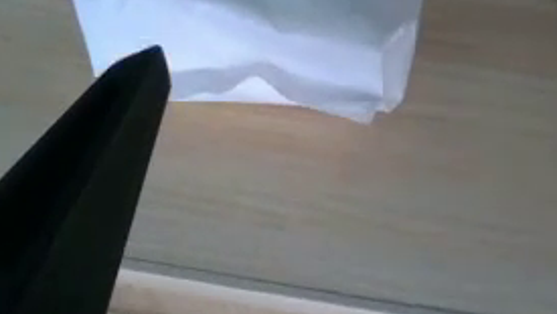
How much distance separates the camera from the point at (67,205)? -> about 8.9 centimeters
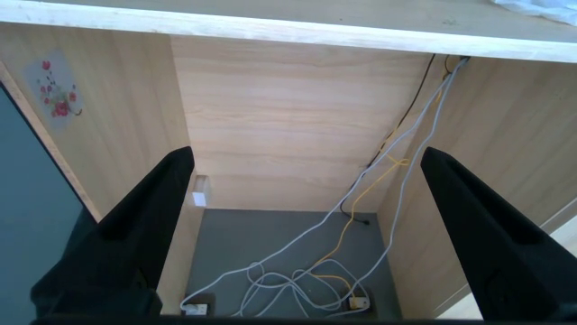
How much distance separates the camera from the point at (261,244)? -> about 115.0 centimeters
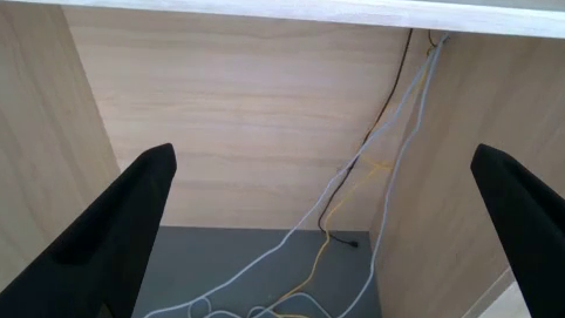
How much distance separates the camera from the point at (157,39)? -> about 80.6 centimeters
